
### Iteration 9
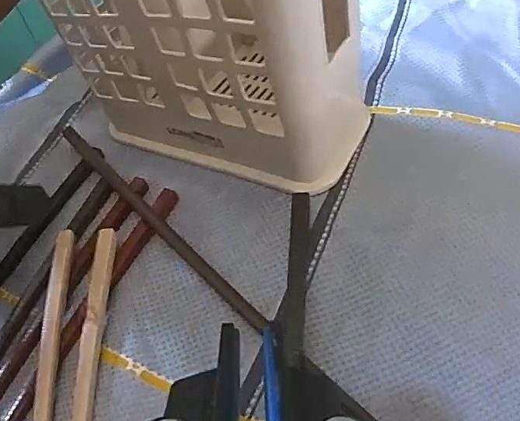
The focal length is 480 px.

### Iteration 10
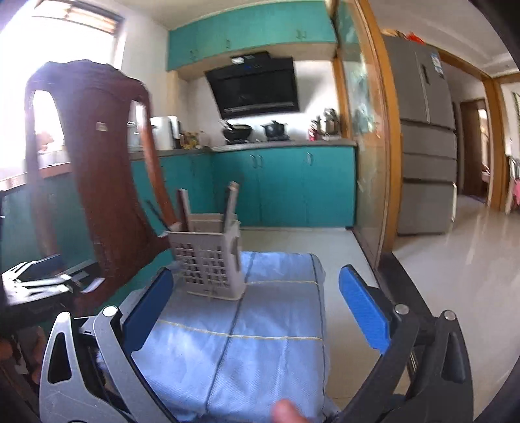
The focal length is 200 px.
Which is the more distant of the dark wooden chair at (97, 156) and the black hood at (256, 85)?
The black hood

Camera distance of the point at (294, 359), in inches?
About 9.2 inches

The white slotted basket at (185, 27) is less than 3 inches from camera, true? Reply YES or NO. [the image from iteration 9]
NO

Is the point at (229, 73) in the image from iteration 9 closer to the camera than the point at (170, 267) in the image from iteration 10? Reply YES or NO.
YES

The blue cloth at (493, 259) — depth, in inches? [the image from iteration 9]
About 6.5 inches

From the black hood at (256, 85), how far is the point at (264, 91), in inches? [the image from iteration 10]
About 3.5 inches

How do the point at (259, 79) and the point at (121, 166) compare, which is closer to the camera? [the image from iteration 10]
The point at (121, 166)

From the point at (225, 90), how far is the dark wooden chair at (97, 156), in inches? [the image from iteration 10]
About 73.0 inches

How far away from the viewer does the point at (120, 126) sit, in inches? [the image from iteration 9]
About 9.6 inches

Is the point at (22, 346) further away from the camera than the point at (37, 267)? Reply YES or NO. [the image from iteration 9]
NO

